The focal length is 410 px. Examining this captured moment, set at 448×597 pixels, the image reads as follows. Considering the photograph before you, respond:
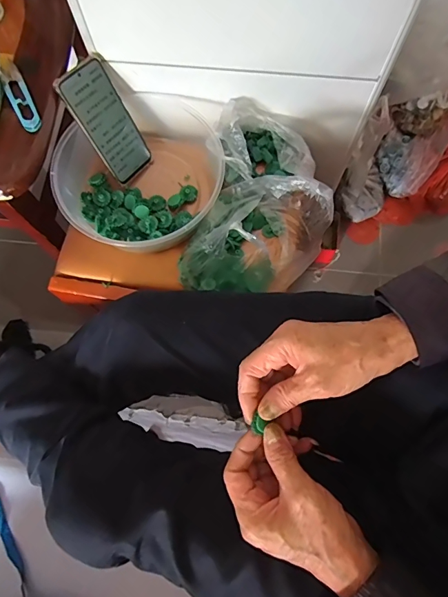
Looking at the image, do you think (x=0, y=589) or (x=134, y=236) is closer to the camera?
(x=134, y=236)

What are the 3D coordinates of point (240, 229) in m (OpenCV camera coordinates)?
(0.018, -0.077, 0.458)

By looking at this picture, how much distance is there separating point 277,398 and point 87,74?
483 millimetres

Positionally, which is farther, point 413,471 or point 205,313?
point 205,313

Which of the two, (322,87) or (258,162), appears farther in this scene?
(258,162)

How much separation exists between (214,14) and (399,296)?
0.69 meters

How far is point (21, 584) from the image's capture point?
722mm

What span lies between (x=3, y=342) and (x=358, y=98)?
78.1 cm

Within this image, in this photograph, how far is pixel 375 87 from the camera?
557mm

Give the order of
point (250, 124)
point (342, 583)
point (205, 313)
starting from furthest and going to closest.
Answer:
point (250, 124)
point (205, 313)
point (342, 583)

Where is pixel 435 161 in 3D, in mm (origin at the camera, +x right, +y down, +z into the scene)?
(440, -285, 845)

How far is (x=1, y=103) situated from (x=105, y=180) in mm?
169

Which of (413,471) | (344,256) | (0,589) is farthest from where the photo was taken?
(344,256)

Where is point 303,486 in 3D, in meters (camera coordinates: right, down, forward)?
(0.065, 0.153, 0.330)

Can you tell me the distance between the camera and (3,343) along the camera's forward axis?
826 millimetres

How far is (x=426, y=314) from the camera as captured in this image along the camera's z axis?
328 mm

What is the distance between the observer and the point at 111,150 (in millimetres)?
599

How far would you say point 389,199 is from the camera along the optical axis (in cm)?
91.1

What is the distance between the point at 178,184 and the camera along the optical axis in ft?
2.10

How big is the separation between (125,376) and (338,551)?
0.982 ft

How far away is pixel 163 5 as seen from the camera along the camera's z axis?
0.78 m

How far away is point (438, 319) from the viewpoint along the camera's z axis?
1.065 ft

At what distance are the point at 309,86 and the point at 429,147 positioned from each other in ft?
1.40
